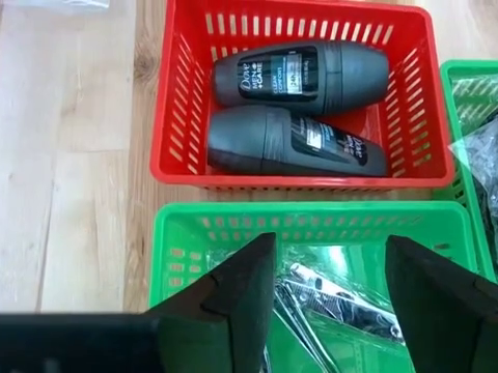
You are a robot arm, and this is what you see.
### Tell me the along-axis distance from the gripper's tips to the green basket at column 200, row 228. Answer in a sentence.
The fingertips would draw level with the green basket at column 200, row 228 after a forward move of 2.3 inches.

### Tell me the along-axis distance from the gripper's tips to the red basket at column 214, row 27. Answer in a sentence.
The fingertips would draw level with the red basket at column 214, row 27 after a forward move of 5.1 inches.

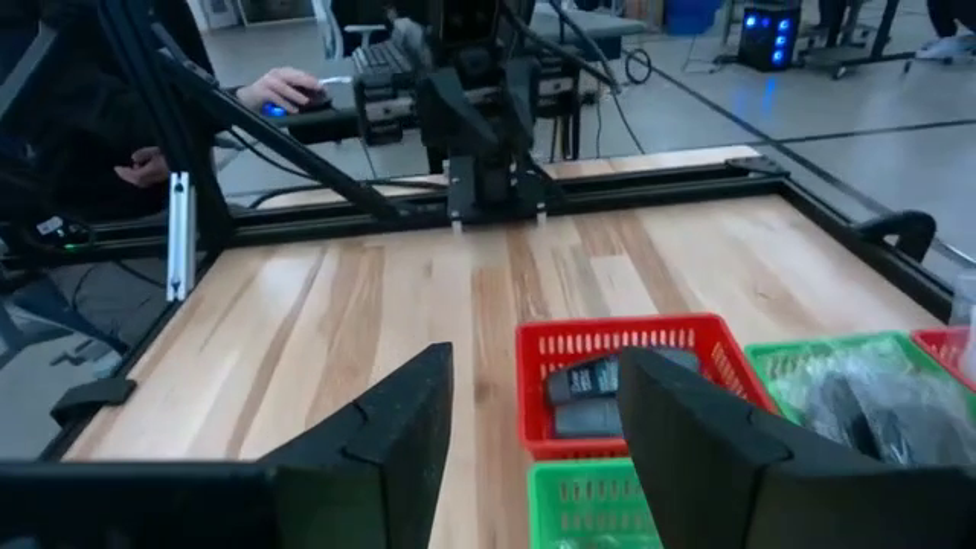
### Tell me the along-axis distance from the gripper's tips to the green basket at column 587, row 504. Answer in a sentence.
The fingertips would draw level with the green basket at column 587, row 504 after a forward move of 4.8 inches.

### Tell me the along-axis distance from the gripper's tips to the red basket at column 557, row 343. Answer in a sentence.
The fingertips would draw level with the red basket at column 557, row 343 after a forward move of 9.5 inches.

